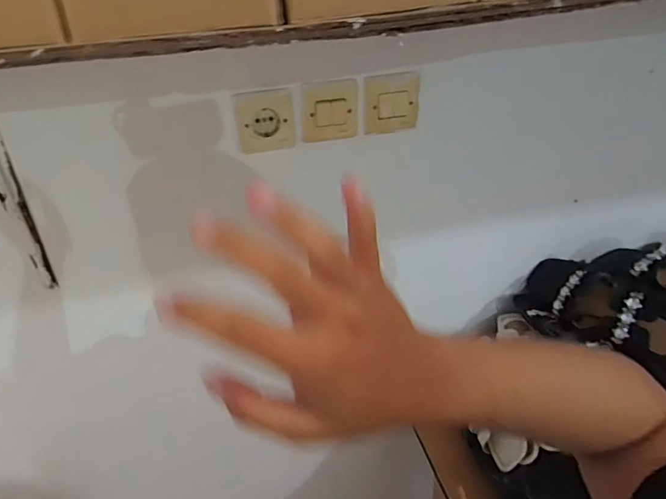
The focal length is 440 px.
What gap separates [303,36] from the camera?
0.26m

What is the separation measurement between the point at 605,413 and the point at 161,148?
0.54 metres

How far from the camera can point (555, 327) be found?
78.5 cm

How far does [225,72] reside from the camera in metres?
0.55

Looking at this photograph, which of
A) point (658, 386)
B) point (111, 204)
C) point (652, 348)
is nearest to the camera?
point (658, 386)

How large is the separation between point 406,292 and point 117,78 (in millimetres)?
794

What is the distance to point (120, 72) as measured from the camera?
51.8 cm

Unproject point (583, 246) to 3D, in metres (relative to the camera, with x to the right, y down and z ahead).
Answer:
(0.450, -0.005, 0.851)

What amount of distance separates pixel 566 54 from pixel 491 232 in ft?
2.04

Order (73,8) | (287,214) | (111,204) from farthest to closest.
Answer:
(111,204)
(73,8)
(287,214)

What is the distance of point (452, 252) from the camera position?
1.02 m

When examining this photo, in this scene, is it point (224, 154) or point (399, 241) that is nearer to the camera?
point (224, 154)

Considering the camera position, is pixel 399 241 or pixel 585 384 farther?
pixel 399 241

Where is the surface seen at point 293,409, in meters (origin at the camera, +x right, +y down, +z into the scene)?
(-0.019, 0.075, 0.207)

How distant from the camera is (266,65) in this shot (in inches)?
22.17

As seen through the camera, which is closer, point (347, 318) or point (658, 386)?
point (347, 318)

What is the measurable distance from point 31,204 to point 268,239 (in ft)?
1.80

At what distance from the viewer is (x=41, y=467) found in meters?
0.77

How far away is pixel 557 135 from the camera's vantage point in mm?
1488

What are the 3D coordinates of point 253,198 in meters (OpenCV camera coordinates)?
(-0.115, -0.072, 0.623)

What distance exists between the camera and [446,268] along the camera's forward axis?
1.03 meters

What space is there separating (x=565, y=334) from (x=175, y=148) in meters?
0.69

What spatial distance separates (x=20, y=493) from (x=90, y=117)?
0.65 m
